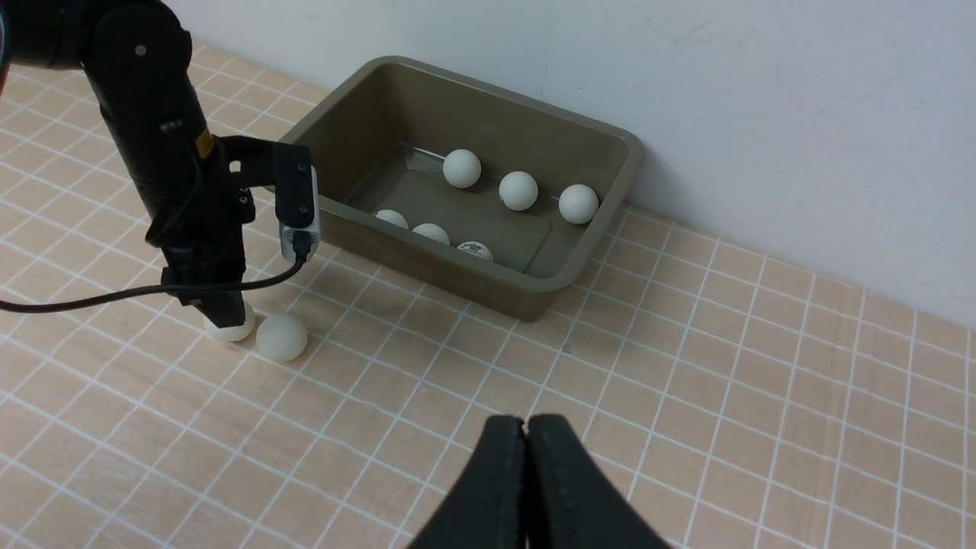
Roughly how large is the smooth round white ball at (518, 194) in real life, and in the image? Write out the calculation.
True span ≈ 3.9 cm
Edges: (518, 171), (518, 210)
Apparent span = 210 − 171 = 39 px
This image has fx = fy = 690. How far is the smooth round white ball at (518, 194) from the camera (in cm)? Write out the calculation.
Depth = focal length × true span ÷ apparent span = 690 × 3.9 ÷ 39 = 69.0 cm
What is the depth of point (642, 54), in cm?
61.7
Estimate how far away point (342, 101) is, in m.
0.694
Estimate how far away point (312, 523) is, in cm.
50.7
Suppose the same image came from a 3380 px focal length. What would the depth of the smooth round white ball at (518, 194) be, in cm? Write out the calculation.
Depth = focal length × true span ÷ apparent span = 3380 × 3.9 ÷ 39 = 338.0 cm
